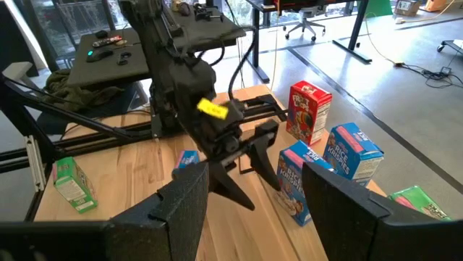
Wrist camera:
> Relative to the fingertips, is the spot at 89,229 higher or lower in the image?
The spot at 89,229 is lower in the image.
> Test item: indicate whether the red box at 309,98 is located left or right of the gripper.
Right.
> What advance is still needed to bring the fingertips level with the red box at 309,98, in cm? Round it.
Something like 35 centimetres.
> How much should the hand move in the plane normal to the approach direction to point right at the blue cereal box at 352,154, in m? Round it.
The gripper should go 0.16 metres right and 0.10 metres down.
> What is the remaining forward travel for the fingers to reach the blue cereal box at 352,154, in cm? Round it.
21 centimetres along the approach axis.
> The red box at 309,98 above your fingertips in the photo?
Yes.
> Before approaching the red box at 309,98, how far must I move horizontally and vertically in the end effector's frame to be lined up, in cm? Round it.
To center the red box at 309,98 on the tool axis, the gripper moves 13 centimetres right and 4 centimetres down.
